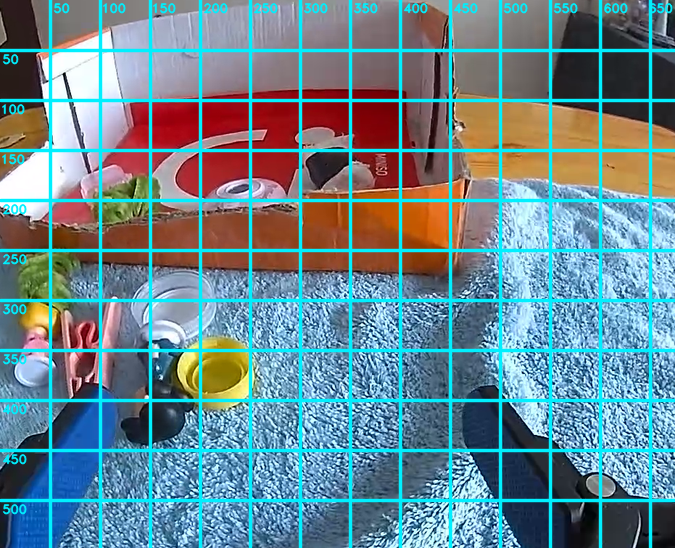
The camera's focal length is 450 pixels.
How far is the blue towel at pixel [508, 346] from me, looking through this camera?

Around 178 mm

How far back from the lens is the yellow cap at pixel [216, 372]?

Around 174 mm

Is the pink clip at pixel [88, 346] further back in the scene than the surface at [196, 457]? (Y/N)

Y

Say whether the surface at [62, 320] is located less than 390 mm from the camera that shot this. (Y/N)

Y

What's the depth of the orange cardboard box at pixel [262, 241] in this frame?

Around 205 mm

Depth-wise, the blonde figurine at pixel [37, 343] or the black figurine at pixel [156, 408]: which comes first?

The black figurine

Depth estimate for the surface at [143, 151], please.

Around 341 mm

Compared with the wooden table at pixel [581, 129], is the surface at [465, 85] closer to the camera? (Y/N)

N

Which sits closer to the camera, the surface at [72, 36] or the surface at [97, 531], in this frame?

The surface at [97, 531]

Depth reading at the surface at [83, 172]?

Around 310 mm

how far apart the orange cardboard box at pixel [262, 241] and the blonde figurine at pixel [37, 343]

Around 118 mm

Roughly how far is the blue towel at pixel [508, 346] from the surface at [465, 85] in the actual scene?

Around 1217 mm

